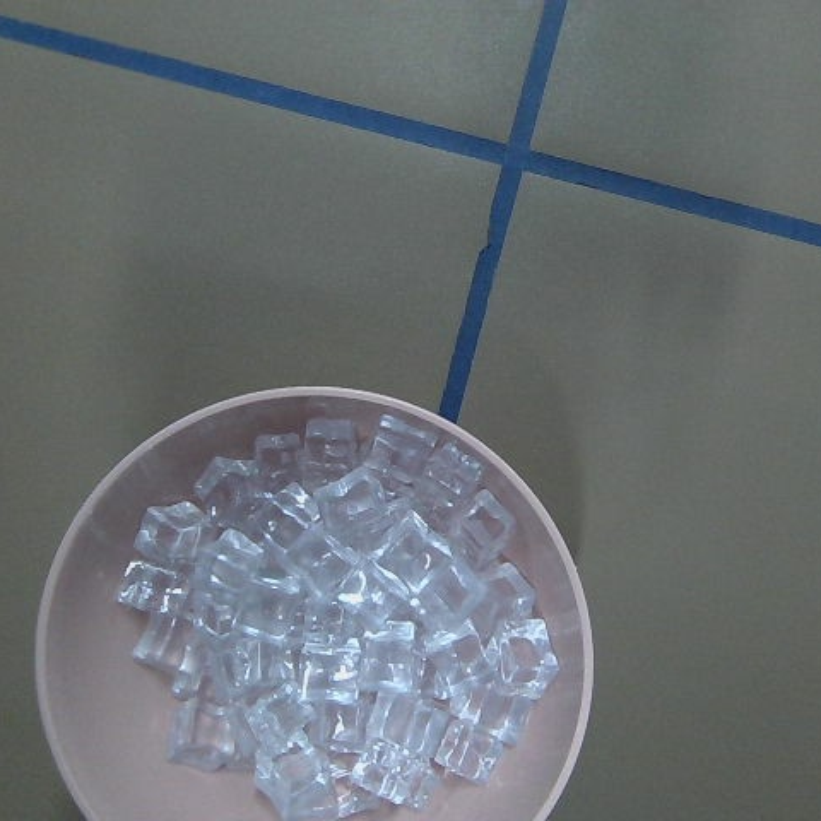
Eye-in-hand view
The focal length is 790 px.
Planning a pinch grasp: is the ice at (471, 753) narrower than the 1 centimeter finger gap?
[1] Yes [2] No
2
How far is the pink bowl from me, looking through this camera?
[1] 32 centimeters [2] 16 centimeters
1
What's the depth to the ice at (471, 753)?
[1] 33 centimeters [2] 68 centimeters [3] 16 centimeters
1
